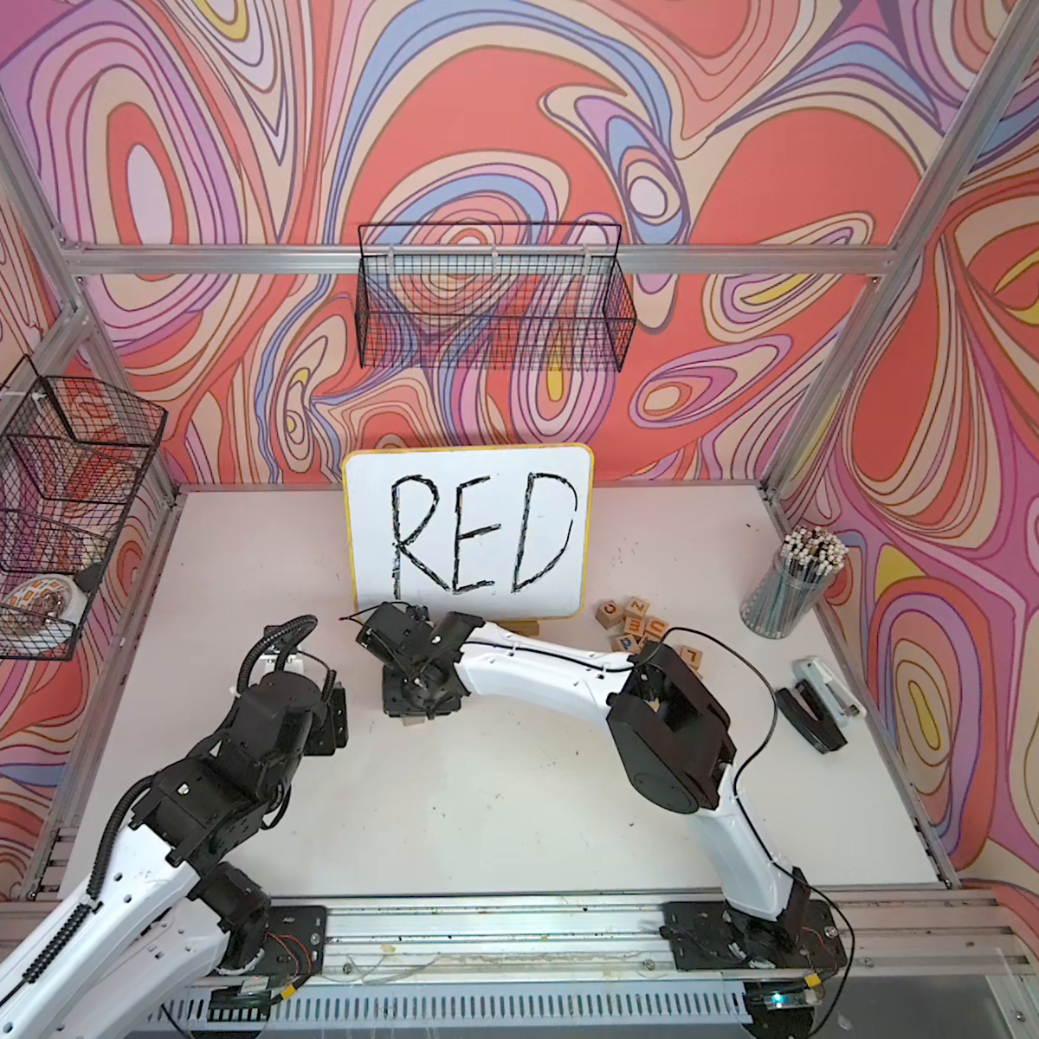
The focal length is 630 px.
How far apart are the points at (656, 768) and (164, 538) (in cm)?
97.4
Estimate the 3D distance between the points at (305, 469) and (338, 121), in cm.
59.6
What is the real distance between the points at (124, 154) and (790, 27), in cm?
82.4
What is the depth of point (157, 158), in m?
0.824
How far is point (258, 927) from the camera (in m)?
0.660
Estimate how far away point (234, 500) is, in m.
1.250
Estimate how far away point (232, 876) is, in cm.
68.1
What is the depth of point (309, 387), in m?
1.102
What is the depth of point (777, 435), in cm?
118.6
